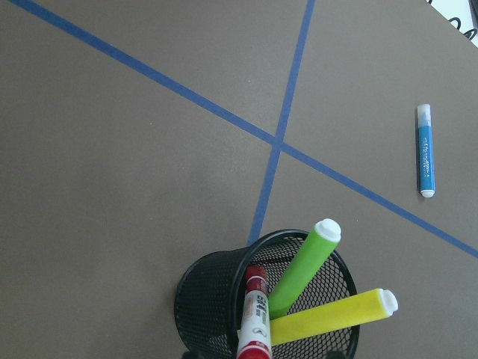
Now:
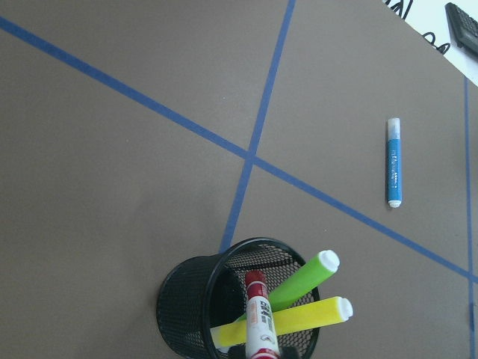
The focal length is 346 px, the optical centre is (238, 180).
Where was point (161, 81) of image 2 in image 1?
[184, 63]
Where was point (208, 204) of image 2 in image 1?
[235, 192]
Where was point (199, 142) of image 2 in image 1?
[225, 127]
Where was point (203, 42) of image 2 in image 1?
[226, 22]
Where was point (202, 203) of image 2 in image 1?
[229, 191]
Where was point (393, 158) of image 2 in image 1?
[425, 145]
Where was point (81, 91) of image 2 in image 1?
[101, 72]
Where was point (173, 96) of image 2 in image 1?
[196, 78]
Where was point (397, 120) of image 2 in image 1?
[427, 106]
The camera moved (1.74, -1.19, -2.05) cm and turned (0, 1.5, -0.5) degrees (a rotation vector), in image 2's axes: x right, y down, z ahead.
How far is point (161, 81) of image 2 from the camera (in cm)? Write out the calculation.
Same point in image 1: (184, 63)
Lens distortion: small
Without the rotation = (184, 63) rotated by (0, -1.5, 0.5) degrees = (176, 62)
Shift in y = 62 − 81 = -19 px
Pixels from centre = 62 − 180 = -118 px
Depth = (focal length × move down − pixels from centre × move ahead) ÷ shift = (346 × (-1.19) − (-118) × (-2.05)) ÷ (-19) = (-411.74 − 241.9) ÷ (-19) = -653.64 ÷ (-19) = 34.4 cm
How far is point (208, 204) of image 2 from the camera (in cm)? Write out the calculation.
Same point in image 1: (235, 192)
Lens distortion: small
Without the rotation = (235, 192) rotated by (0, -1.5, 0.5) degrees = (226, 192)
Shift in x = 226 − 208 = 18 px
Pixels from centre = 226 − 238 = -12 px
Depth = (focal length × move right − pixels from centre × move ahead) ÷ shift = (346 × 1.74 − (-12) × (-2.05)) ÷ 18 = (602.04 − 24.6) ÷ 18 = 577.44 ÷ 18 = 32.1 cm
